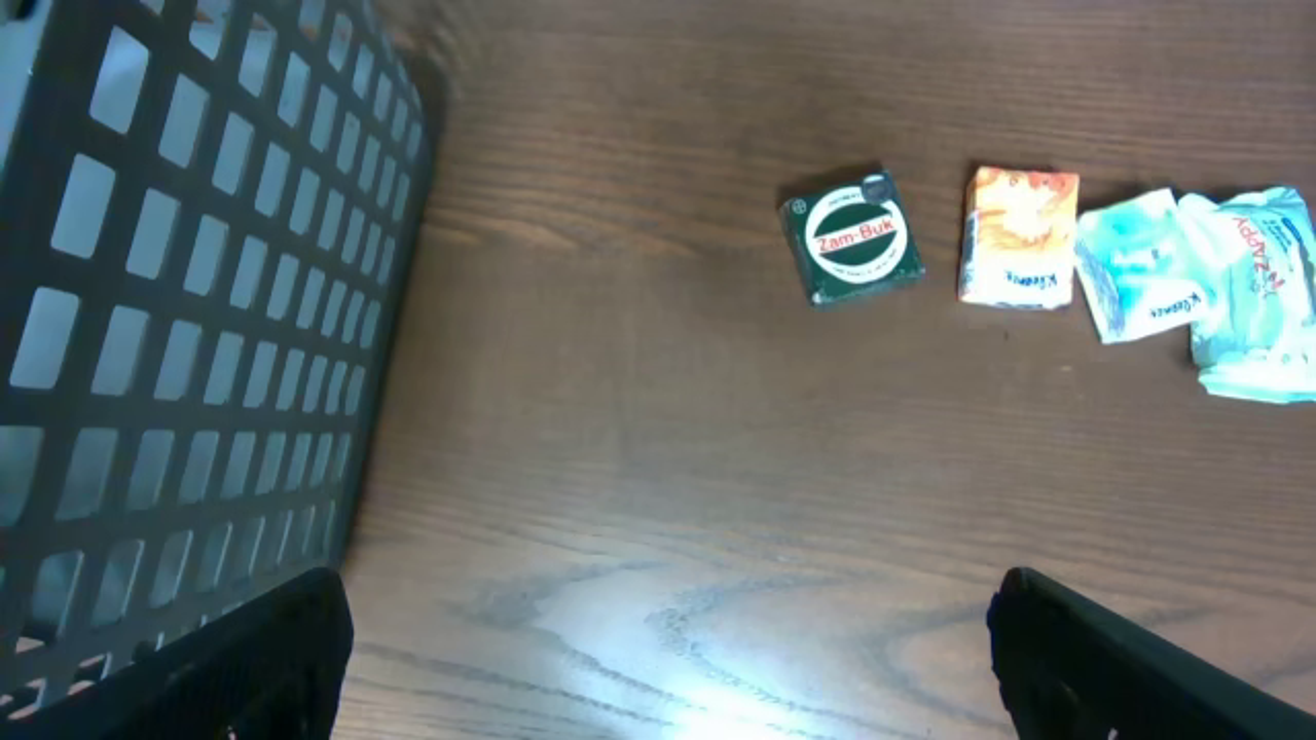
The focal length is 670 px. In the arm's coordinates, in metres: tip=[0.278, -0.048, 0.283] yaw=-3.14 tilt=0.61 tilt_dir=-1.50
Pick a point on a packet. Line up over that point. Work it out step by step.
Packet: pixel (1255, 338)
Spot straight below the gripper: (683, 505)
Offset right in the picture ≈ 0.296 m
Offset up in the picture ≈ 0.091 m
Picture right, in the arm's axes = (cos(yaw), sin(yaw)) = (cos(-3.14), sin(-3.14)) = (-1.000, -0.002)
Picture up, in the arm's axes = (-sin(yaw), cos(yaw)) = (0.002, -1.000)
Move = offset right × picture right + offset up × picture up = 0.296 × (-1.000, -0.002) + 0.091 × (0.002, -1.000) = (-0.296, -0.092) m
Target = tip + move = (0.278, -0.048) + (-0.296, -0.092) = (-0.018, -0.140) m
Length of the move = √((-0.296)² + (-0.092)²) = 0.310 m
Lined up to begin with (within 0.02 m)? 0.310 ≥ 0.02, so no
